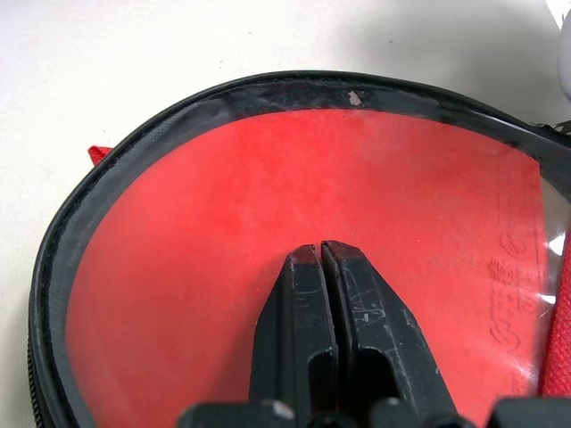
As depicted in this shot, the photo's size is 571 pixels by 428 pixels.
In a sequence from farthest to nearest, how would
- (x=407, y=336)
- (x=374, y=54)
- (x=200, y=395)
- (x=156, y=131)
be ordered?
1. (x=374, y=54)
2. (x=156, y=131)
3. (x=200, y=395)
4. (x=407, y=336)

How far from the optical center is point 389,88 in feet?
0.47

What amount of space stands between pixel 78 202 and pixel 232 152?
5.2 cm

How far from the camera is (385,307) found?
0.07 m

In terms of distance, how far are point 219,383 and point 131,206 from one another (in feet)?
0.20

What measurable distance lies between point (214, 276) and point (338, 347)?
4.9cm

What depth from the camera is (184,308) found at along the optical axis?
9.7 centimetres

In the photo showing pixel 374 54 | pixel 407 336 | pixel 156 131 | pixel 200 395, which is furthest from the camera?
pixel 374 54

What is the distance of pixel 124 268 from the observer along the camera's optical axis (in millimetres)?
100

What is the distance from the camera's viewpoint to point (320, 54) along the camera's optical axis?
0.622 feet

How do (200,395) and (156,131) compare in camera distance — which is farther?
(156,131)

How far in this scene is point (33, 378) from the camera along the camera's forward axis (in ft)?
0.27

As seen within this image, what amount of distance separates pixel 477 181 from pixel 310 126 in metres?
0.06

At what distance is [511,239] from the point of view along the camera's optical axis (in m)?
0.11

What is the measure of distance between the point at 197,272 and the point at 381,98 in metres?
0.10

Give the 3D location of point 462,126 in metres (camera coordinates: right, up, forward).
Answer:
(0.069, 0.035, 0.138)

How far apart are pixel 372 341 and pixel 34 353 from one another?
7.8 cm

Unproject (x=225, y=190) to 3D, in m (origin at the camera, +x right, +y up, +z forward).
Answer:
(-0.020, 0.009, 0.118)

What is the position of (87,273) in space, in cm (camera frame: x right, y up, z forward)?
(-5.5, -1.6, 9.7)

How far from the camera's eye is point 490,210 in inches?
4.64

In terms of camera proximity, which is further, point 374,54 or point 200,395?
point 374,54

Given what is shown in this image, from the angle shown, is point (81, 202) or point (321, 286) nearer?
point (321, 286)

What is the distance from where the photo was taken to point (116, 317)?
0.306ft
